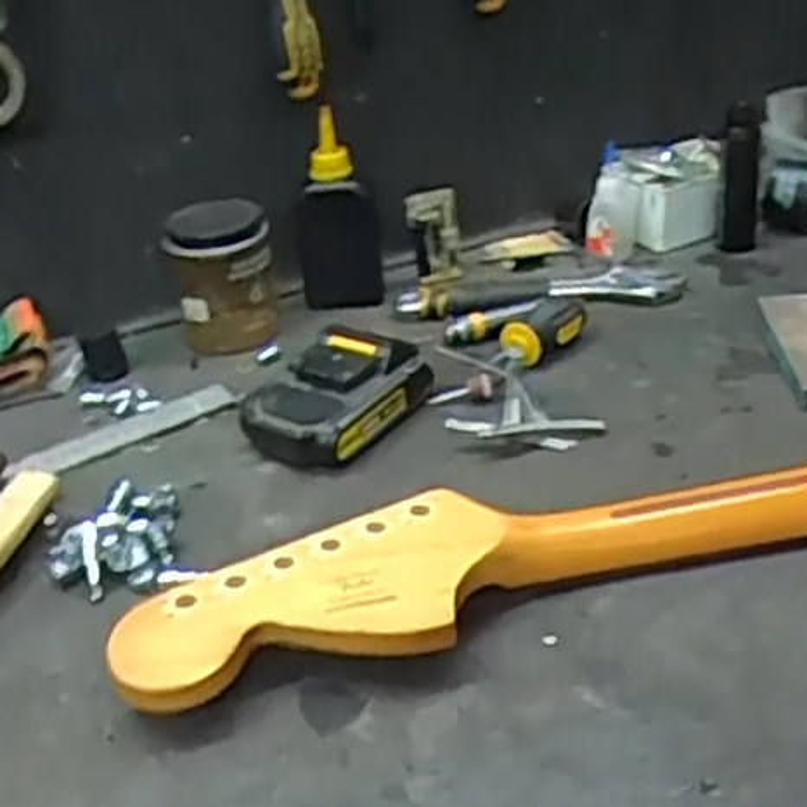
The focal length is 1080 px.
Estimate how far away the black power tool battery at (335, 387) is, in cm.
65.1
